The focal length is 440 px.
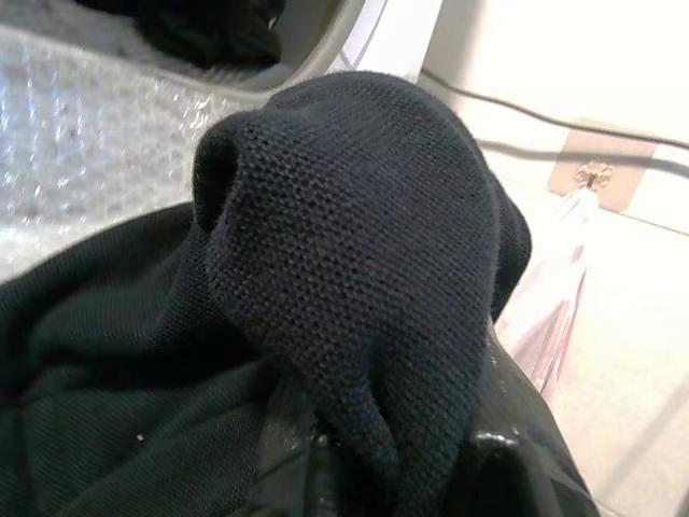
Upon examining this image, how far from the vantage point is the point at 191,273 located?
84 millimetres

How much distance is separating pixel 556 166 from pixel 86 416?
506 millimetres

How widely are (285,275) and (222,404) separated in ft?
0.15

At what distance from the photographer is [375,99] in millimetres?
64

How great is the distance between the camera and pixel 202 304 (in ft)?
0.27

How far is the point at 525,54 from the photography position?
0.49m

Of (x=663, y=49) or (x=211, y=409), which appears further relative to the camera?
(x=663, y=49)

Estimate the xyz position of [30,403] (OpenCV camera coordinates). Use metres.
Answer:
(-0.083, 0.038, 0.113)

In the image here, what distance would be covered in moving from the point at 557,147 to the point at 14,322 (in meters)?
0.51

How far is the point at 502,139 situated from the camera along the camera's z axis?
1.690ft

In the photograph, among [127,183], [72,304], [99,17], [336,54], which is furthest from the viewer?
[336,54]

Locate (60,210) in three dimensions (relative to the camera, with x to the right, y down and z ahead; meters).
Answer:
(-0.114, -0.019, 0.170)

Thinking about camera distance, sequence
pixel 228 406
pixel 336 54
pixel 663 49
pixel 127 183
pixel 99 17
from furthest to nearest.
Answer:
pixel 663 49, pixel 336 54, pixel 99 17, pixel 127 183, pixel 228 406

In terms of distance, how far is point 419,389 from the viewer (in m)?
0.06

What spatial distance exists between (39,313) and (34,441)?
3.2 cm

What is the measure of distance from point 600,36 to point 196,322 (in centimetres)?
53.6

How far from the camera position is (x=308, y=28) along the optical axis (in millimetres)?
327

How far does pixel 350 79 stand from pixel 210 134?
24mm

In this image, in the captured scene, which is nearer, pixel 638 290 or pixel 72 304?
pixel 72 304

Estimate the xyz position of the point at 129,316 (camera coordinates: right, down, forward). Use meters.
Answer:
(-0.051, 0.013, 0.100)

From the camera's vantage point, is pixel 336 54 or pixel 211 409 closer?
pixel 211 409

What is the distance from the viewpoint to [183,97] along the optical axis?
20.7cm

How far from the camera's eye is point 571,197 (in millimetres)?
482
